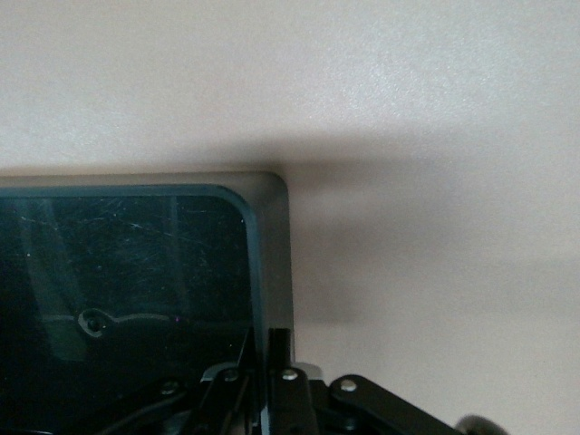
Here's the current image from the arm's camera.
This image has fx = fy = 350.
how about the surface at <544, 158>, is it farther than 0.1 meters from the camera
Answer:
Yep.
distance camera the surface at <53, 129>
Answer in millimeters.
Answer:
About 218 millimeters.
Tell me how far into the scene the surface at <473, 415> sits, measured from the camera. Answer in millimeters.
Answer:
About 218 millimeters.
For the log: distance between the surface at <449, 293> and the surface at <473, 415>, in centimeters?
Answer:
About 8.6 centimeters.
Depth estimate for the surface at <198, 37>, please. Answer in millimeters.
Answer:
About 188 millimeters.
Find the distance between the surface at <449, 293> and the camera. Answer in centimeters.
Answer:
About 20.1 centimeters.
